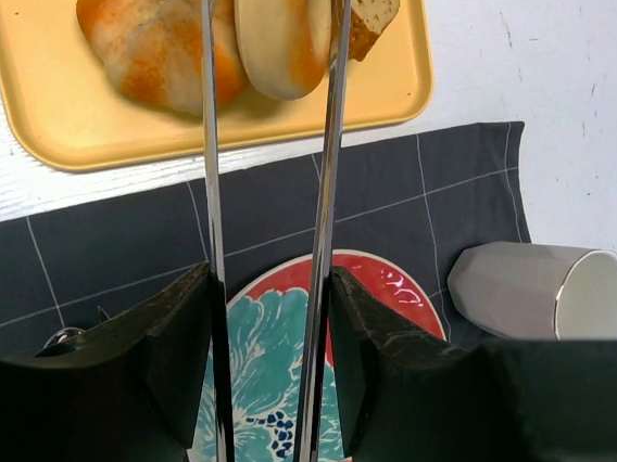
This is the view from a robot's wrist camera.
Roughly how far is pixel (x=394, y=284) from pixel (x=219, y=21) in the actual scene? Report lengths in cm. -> 22.4 cm
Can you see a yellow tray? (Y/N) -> Y
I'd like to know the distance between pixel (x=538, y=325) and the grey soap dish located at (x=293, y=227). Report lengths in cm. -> not in this picture
